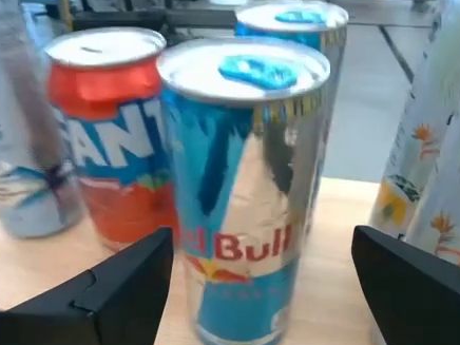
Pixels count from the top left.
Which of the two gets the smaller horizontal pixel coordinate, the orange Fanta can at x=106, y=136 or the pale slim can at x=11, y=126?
the pale slim can
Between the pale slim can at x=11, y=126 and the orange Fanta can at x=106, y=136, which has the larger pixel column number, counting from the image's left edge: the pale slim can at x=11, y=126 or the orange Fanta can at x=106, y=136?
the orange Fanta can
